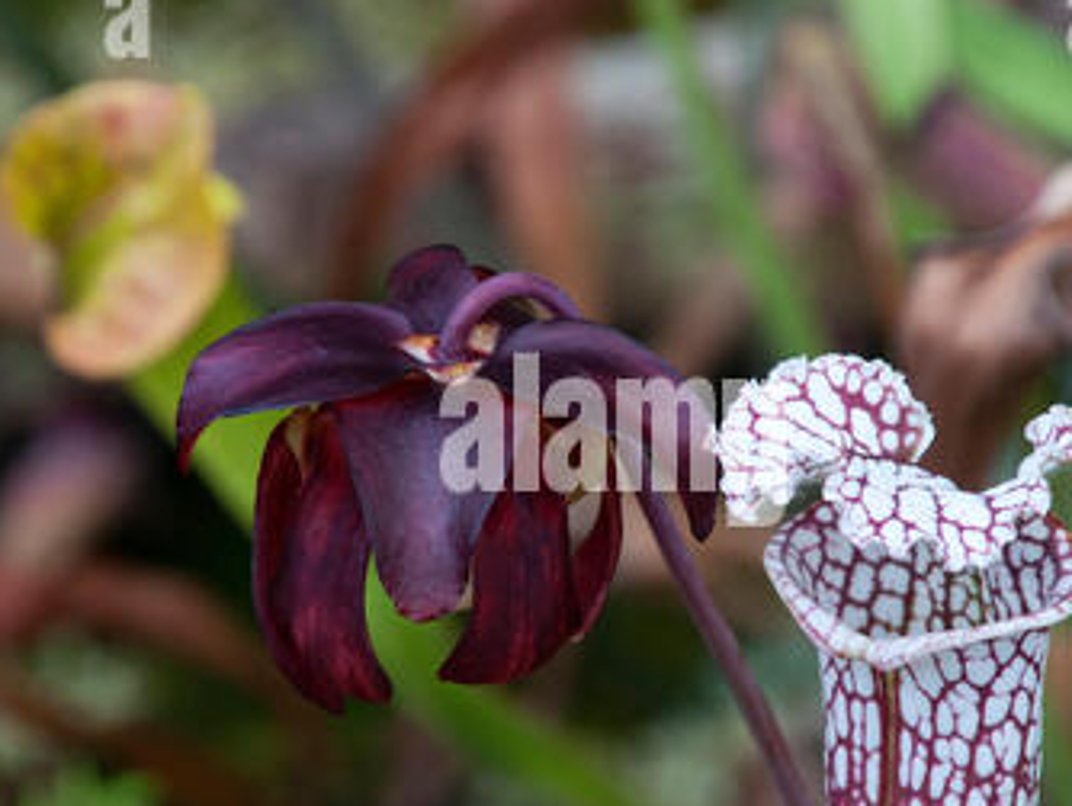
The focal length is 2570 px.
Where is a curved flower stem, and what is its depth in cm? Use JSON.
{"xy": [743, 688], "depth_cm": 32.9}
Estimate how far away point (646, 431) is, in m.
0.311
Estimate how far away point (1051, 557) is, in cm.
34.2
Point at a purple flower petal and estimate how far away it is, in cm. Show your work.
Position in the image: (312, 566)
Opposite edges: (293, 415), (335, 711)
Size in the image = √((335 − 293)² + (711 − 415)²) = 299 px
True size ≈ 3.7 cm
Depth = focal length × true size ÷ size in the image = 2570 × 3.7 ÷ 299 = 31.8 cm
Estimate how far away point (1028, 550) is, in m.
0.345
